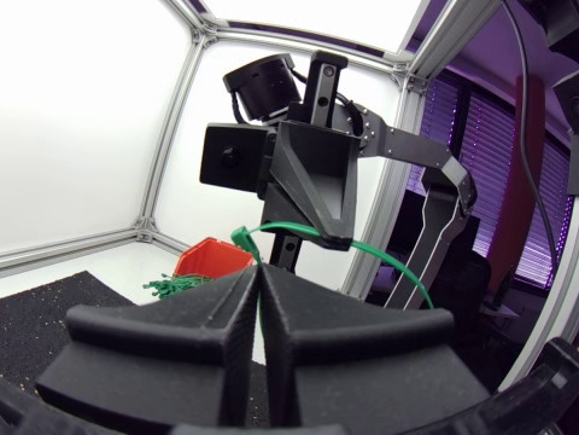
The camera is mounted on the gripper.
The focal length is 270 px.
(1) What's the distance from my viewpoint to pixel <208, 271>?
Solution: 745mm
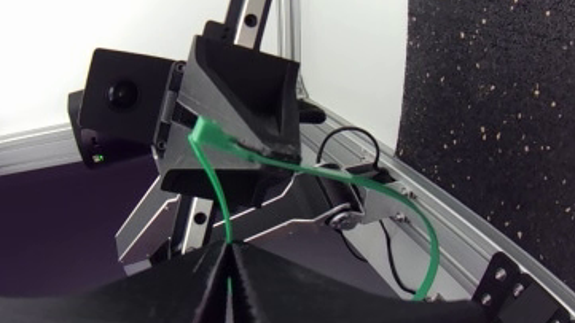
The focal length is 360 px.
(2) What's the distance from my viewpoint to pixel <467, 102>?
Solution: 376mm
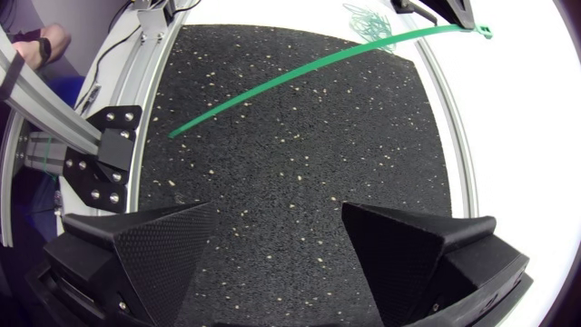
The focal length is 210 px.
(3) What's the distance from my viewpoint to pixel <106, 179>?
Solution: 203mm
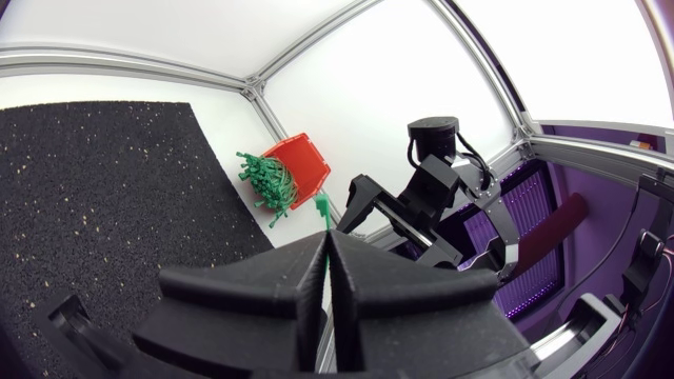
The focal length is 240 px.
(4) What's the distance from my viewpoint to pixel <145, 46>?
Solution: 351mm
